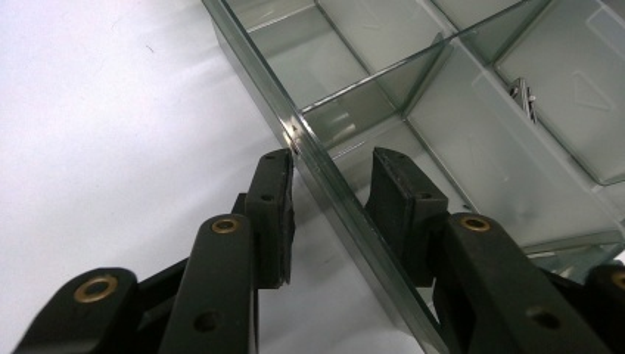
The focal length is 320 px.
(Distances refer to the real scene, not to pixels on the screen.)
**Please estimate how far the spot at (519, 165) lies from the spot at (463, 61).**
32 mm

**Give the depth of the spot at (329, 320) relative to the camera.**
100 mm

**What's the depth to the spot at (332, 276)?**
105 mm

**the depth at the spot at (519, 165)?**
87 mm

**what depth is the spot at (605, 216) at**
73 mm

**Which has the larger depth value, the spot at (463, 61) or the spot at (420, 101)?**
The spot at (420, 101)

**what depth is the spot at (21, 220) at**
104 mm

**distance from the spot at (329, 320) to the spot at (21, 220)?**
106 mm

